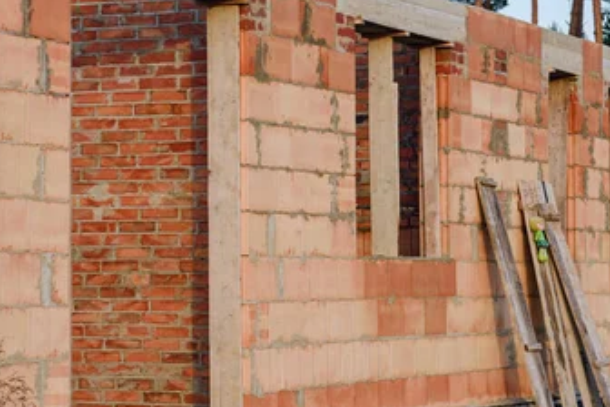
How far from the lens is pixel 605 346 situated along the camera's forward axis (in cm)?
1486

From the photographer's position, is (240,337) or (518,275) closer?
(240,337)

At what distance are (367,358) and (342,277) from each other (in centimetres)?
63

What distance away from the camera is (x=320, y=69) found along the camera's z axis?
11061 mm

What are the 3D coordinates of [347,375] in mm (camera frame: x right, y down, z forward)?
(268, 1078, 11256)

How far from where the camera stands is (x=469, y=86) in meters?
12.9

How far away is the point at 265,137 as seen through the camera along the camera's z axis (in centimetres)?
1048

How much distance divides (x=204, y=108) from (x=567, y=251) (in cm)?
333

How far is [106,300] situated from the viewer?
11.8 metres

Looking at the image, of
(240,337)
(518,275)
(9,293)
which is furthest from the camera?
(518,275)

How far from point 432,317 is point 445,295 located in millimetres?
232

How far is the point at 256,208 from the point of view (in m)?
10.4

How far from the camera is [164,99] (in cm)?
1161

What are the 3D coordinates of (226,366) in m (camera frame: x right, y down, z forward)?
(-0.45, 0.93, 10.24)

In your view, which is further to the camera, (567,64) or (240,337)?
(567,64)

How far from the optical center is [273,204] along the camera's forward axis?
1054 centimetres

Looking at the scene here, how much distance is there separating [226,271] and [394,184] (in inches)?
78.9

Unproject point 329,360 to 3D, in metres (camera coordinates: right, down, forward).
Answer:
(0.15, 0.97, 11.05)

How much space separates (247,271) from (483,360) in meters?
3.27

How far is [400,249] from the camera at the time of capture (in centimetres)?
1331

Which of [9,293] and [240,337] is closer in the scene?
[9,293]

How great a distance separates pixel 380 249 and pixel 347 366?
0.96 metres

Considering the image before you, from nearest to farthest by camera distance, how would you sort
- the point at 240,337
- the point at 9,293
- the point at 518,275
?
the point at 9,293
the point at 240,337
the point at 518,275
